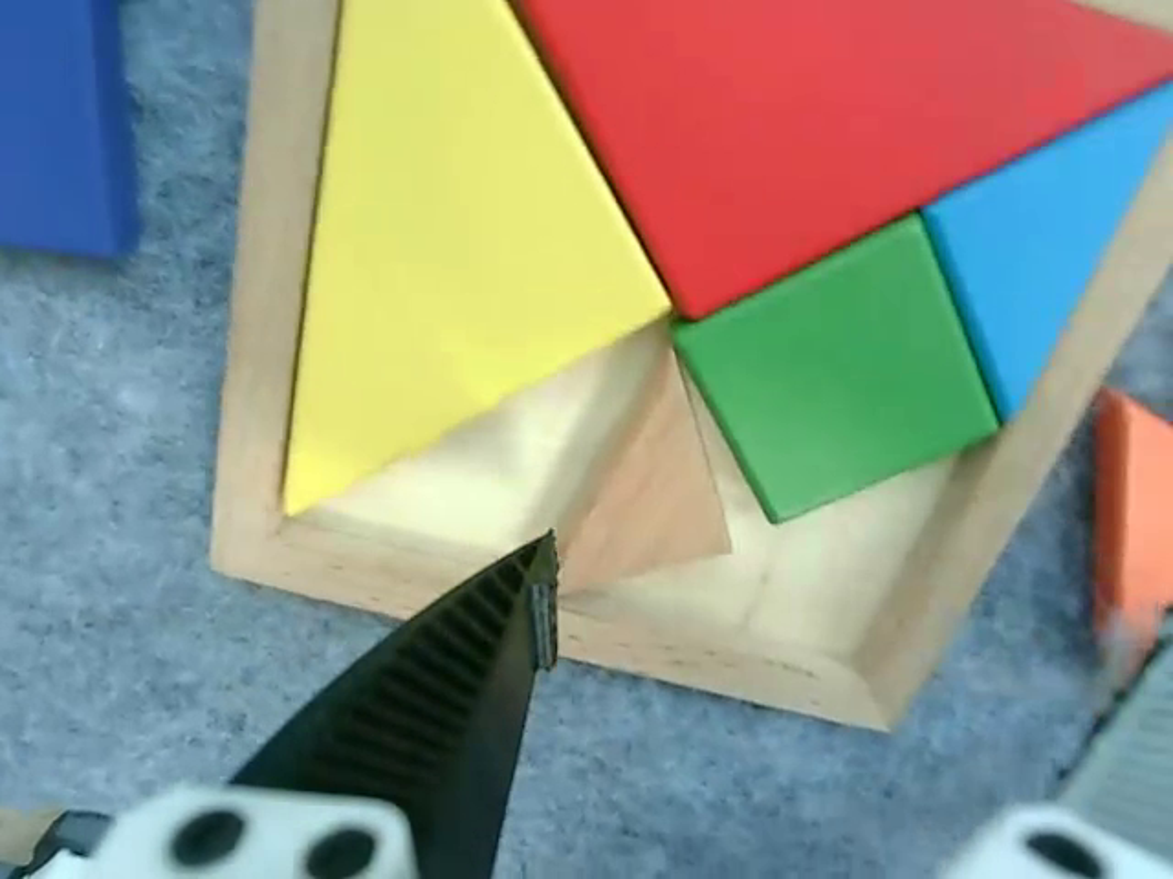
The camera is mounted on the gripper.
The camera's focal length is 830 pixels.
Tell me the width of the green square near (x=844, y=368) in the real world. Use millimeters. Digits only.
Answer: 36
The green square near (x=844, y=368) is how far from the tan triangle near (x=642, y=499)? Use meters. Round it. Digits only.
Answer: 0.04
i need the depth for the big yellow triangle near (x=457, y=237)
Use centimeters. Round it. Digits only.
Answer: 11
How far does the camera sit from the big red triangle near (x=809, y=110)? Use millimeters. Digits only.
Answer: 104
